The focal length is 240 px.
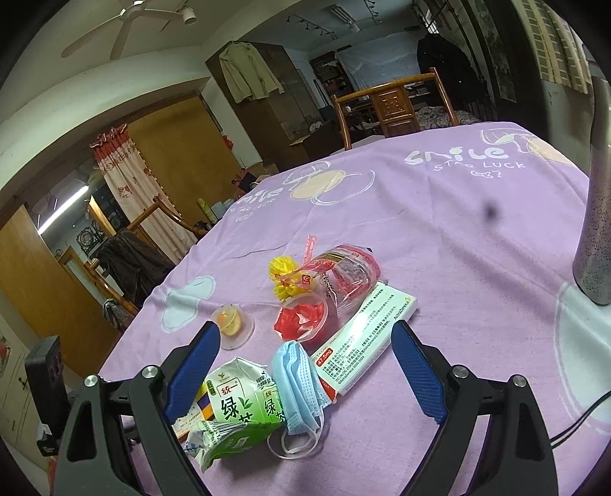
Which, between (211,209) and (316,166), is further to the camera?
(211,209)

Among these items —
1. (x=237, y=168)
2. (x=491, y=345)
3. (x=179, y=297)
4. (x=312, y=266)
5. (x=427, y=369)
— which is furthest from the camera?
(x=237, y=168)

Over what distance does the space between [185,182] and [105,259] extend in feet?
4.594

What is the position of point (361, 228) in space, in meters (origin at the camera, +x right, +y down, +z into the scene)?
(0.082, -0.049, 0.352)

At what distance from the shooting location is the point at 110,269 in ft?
2.592

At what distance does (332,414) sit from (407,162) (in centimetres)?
50.2

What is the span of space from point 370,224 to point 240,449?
32.9cm

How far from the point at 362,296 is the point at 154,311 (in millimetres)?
464

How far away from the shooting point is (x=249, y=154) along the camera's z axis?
8.147 feet

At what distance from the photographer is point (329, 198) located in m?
0.493

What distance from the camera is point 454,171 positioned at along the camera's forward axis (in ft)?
1.151

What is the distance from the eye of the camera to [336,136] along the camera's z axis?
2911mm

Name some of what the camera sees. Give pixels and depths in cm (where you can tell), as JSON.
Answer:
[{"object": "blue face mask", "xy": [298, 381], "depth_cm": 17.1}, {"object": "metal flask", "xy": [597, 229]}, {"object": "white medicine box", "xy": [362, 339], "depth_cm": 18.8}, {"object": "green carton", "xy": [240, 412]}]

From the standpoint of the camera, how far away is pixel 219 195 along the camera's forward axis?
2.288m

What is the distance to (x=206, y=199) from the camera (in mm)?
2141

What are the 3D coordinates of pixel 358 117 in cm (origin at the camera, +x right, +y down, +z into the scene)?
(76.6, -213.3, 299.1)

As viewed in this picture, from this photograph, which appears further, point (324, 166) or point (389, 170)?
point (324, 166)

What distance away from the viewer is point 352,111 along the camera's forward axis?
2.973 metres
